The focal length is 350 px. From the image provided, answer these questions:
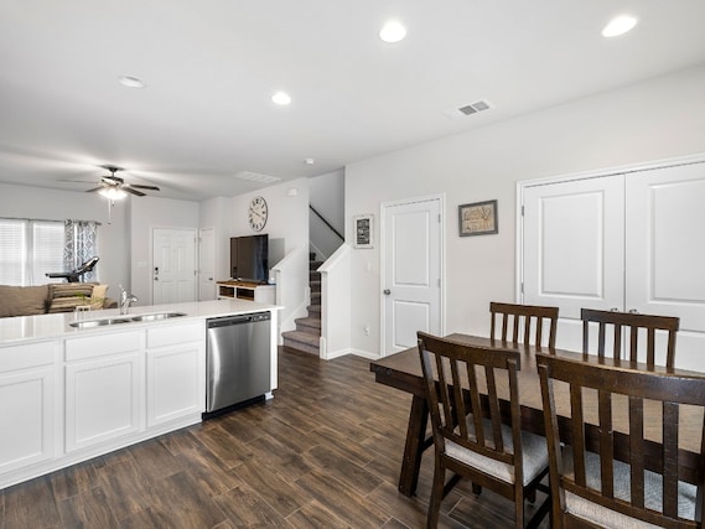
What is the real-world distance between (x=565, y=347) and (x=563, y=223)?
1.07 metres

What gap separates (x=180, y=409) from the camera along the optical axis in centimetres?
266

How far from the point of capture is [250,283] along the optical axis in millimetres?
5978

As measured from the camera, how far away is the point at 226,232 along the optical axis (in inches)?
288

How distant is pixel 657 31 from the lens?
204cm

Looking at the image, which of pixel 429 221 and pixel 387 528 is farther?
pixel 429 221

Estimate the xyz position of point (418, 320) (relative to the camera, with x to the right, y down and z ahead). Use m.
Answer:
(0.76, 0.64, 4.00)

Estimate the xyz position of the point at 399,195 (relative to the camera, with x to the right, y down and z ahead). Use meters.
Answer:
(0.57, -0.83, 4.17)

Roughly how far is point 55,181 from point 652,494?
7.76 metres

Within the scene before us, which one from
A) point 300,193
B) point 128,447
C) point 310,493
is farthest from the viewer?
point 300,193

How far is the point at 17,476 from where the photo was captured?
6.64 ft

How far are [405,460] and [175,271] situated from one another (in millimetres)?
7026

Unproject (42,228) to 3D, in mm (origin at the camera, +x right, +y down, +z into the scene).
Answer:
(-5625, -655, 6304)

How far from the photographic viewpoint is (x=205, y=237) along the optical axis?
7737mm

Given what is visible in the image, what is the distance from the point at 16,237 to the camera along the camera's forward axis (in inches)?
239

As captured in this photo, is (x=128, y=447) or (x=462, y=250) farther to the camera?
(x=462, y=250)

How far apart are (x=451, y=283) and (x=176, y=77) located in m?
3.04

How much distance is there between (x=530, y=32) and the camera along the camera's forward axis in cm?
203

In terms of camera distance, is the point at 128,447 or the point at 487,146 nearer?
the point at 128,447

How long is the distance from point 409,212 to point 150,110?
2.76 metres

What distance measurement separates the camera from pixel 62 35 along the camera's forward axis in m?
2.01

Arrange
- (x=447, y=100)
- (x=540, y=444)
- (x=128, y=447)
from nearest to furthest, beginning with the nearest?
(x=540, y=444)
(x=128, y=447)
(x=447, y=100)

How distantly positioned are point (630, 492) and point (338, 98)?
2899 mm
